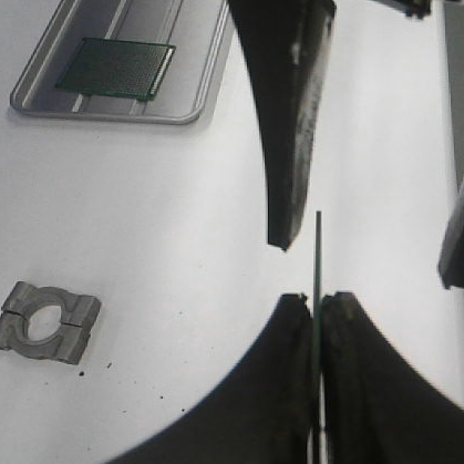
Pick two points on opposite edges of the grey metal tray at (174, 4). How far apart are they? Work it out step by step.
Real span ≈ 15.1 cm
Opposite edges: (42, 37), (227, 46)
Apparent span = sqrt((227 - 42)^2 + (46 - 37)^2) = 185 px
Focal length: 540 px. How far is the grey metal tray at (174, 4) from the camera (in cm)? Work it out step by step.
Depth = focal length * real span / apparent span = 540 * 15.1 / 185 = 44.1 cm
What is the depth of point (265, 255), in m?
0.341
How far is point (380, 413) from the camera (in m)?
0.072
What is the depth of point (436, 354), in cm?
30.3
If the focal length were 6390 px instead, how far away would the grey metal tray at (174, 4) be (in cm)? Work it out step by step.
Depth = focal length * real span / apparent span = 6390 * 15.1 / 185 = 521.6 cm
